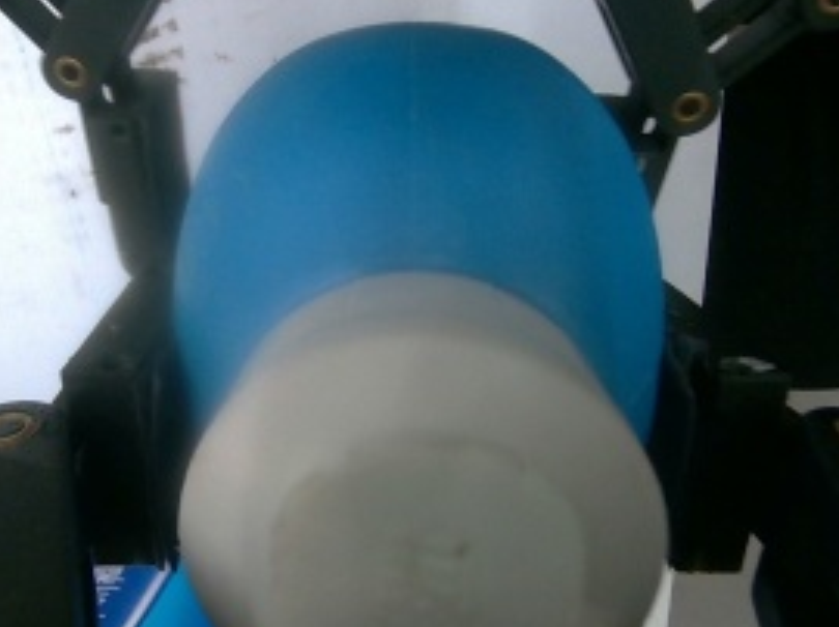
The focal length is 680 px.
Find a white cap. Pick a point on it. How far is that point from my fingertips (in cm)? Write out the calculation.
Where the fingertips would meet: pixel (384, 324), depth ≈ 11.4 cm
White cap: pixel (424, 510), depth ≈ 5.7 cm
Ahead = object depth − fingertip depth = 5.7 − 11.4 = -5.7 cm
Right of the fingertips ≈ -0.1 cm
Down from the fingertips ≈ 1.2 cm
Straight-line distance = √(ahead² + right² + down²) = √((-5.7)² + (-0.1)² + 1.2²) = 5.8 cm
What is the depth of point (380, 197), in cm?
7.8
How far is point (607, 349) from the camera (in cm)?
8.1
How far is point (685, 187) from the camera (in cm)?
29.0
